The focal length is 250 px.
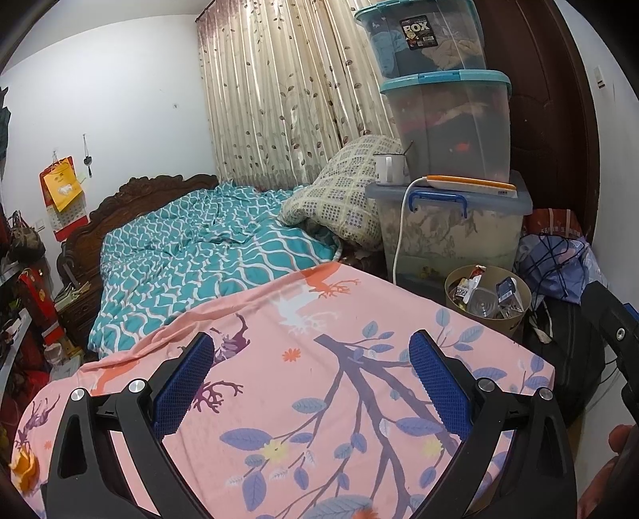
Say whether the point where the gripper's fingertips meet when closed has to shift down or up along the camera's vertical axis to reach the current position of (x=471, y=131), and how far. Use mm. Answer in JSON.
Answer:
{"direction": "up", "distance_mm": 368}

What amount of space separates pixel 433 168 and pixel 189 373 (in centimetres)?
68.5

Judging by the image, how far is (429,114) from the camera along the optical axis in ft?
1.579

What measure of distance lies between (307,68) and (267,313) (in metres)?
1.498

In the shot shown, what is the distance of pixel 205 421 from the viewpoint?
0.282 metres

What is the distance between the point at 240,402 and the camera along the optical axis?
31.4 centimetres

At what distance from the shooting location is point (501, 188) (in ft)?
1.377

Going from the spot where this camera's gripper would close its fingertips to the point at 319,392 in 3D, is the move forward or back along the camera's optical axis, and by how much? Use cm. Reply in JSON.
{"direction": "forward", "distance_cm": 18.1}

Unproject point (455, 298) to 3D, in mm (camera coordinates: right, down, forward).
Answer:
(334, 73, 503)

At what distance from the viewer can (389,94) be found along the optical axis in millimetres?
513

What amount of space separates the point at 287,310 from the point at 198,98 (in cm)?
260.8

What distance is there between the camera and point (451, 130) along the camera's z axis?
1.541 ft

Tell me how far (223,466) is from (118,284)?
1.029m

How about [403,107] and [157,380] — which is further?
[403,107]

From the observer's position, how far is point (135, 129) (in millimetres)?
1555

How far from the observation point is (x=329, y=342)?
0.408m

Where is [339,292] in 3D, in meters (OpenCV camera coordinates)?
(0.061, 0.058, 0.557)

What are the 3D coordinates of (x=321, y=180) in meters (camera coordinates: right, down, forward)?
(0.033, -0.338, 0.907)

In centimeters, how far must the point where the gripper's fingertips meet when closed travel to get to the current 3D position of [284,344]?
31.9

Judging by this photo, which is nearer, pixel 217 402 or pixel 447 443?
pixel 447 443

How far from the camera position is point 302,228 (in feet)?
3.201

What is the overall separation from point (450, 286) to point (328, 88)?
1315 millimetres

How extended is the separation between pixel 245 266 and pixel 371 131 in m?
1.028

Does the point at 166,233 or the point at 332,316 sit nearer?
the point at 332,316

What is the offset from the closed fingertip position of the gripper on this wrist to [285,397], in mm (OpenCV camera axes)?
(-38, 151, 183)

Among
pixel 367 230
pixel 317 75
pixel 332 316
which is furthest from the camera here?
pixel 317 75

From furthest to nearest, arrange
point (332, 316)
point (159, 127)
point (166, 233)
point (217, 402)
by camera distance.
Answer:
1. point (159, 127)
2. point (166, 233)
3. point (332, 316)
4. point (217, 402)
